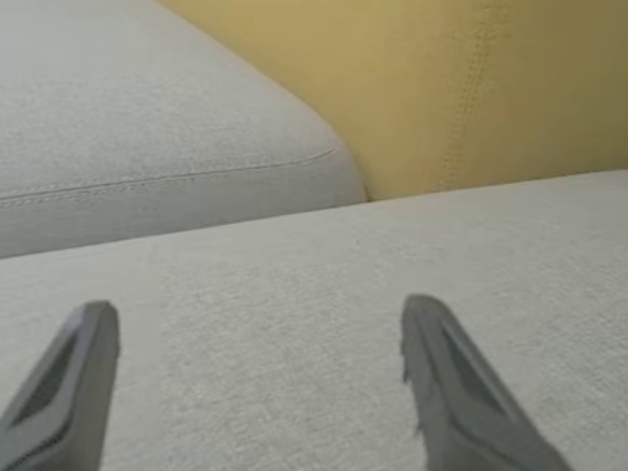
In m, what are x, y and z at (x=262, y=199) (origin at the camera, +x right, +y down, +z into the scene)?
(-0.041, -0.028, 0.563)

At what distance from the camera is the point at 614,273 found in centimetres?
37.8

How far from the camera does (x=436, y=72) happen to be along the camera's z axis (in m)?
0.61

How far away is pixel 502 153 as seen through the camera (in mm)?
630

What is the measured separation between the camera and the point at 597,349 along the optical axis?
0.31 metres

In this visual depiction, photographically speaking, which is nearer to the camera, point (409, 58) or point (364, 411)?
point (364, 411)

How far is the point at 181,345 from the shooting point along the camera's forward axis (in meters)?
0.28

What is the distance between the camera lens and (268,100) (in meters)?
0.65

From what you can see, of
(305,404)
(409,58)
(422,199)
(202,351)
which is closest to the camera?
(305,404)

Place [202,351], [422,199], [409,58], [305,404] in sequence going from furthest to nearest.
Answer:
[409,58]
[422,199]
[202,351]
[305,404]

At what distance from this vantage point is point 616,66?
2.093 feet

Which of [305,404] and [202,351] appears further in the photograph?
[202,351]

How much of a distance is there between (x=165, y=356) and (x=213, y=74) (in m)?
0.44

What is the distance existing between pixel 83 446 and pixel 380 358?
211mm

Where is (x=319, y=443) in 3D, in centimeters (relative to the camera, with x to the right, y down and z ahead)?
(0.2, 6.9, 23.7)

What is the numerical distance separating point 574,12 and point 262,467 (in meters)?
0.49

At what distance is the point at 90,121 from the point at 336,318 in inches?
12.42

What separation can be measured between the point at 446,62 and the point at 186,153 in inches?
8.91

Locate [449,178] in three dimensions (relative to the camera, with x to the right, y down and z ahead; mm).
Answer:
(116, -49, 635)

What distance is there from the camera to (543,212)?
1.484 feet

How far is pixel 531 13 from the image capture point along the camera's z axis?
57.0cm

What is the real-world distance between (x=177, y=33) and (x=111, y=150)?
313mm
